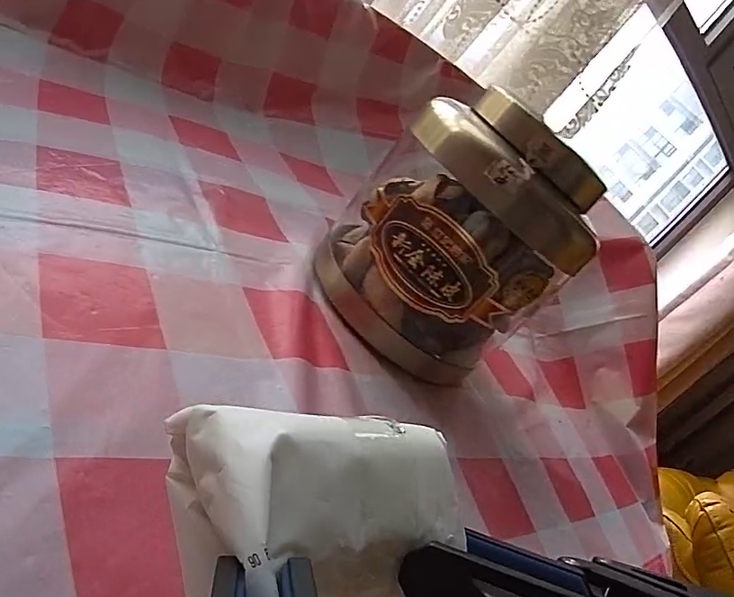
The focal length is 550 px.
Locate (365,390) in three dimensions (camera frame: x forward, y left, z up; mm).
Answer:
(303, 1, -50)

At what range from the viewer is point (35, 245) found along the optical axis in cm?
22.6

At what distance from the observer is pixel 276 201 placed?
1.361 ft

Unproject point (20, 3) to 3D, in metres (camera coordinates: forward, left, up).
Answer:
(0.354, 0.263, 0.271)

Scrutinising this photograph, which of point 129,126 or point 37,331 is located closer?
point 37,331

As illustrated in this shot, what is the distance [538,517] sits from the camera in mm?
333

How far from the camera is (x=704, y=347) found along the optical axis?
1.22m

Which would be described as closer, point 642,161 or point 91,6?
point 91,6

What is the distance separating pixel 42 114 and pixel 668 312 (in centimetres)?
135.1

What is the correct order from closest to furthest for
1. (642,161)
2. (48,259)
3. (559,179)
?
(48,259)
(559,179)
(642,161)

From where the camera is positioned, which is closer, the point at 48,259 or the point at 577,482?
the point at 48,259

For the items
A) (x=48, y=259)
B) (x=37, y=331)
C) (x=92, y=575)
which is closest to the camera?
(x=92, y=575)

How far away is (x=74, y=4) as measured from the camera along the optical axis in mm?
387

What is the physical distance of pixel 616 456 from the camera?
510mm

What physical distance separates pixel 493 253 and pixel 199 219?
0.17 metres

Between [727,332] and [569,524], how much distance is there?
114.2cm

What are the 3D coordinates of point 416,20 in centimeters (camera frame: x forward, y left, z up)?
(64.5, -7.8, 35.7)

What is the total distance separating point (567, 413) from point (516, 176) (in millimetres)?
296

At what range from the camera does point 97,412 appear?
7.22 inches

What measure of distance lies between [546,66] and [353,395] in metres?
0.63

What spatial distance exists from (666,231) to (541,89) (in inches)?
42.11

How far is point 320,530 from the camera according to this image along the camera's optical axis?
0.12m

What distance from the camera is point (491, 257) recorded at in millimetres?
298
